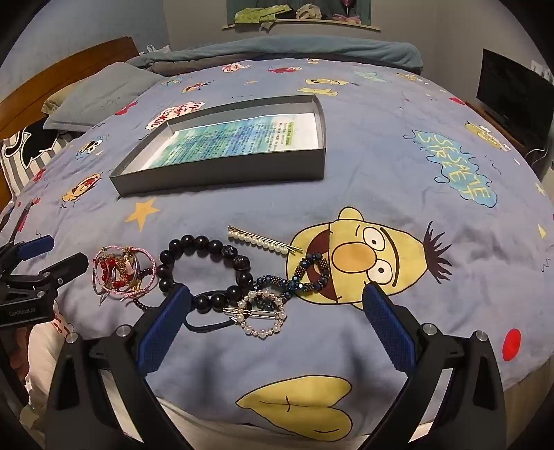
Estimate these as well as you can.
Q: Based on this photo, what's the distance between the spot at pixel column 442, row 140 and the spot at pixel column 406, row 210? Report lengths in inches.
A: 8.7 in
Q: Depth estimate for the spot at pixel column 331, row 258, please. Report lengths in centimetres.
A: 17.2 cm
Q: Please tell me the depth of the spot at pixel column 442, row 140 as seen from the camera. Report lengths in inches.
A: 10.0 in
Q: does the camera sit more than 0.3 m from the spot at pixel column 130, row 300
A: no
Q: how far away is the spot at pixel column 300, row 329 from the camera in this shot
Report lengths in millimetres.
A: 153 mm
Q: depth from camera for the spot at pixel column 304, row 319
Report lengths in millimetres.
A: 157 mm
